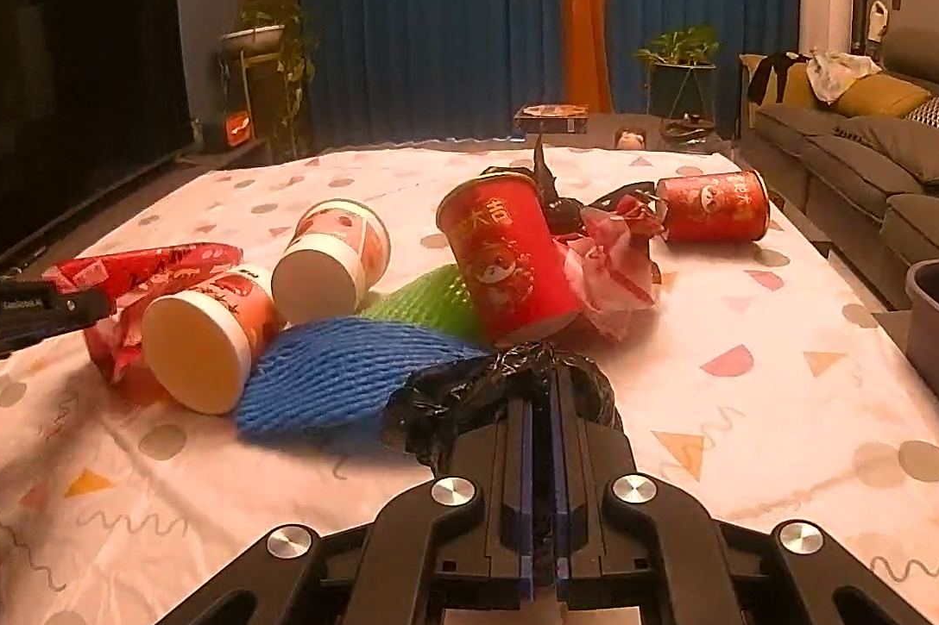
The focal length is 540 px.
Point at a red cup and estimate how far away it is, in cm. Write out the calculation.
Position in the image: (509, 259)
Endpoints: (462, 275), (554, 241)
Size in the image = sqrt((554 - 462)^2 + (275 - 241)^2) = 98 px
Physical size ≈ 5.3 cm
Distance from the camera = focal length * physical size / size in the image = 540 * 5.3 / 98 = 29.2 cm
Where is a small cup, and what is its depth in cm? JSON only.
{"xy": [207, 334], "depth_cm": 23.3}
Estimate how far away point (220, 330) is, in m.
0.233
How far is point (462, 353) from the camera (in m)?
0.269
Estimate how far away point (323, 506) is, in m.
0.204
